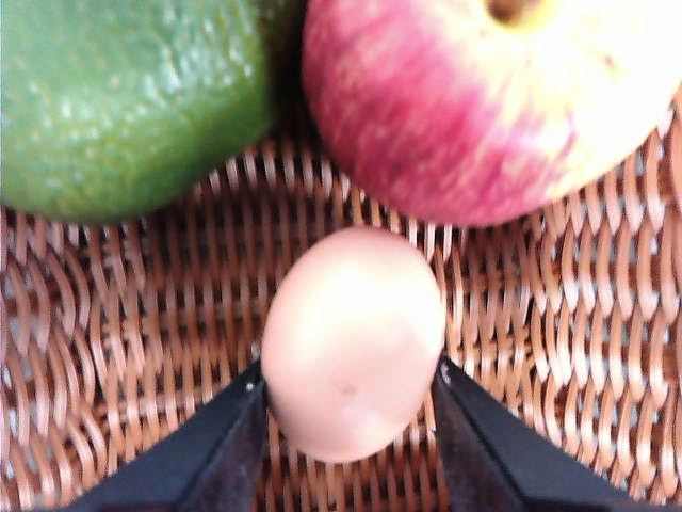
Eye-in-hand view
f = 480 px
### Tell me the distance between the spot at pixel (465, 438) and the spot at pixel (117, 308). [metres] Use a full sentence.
The Euclidean distance from the spot at pixel (465, 438) to the spot at pixel (117, 308) measures 0.100 metres.

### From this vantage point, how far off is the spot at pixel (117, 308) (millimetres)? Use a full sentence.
In this image, the depth of the spot at pixel (117, 308) is roughly 136 millimetres.

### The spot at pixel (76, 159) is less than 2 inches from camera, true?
no

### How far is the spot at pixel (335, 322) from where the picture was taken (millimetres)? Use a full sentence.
From the lens, the spot at pixel (335, 322) is about 96 millimetres away.

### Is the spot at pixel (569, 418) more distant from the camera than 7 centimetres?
yes

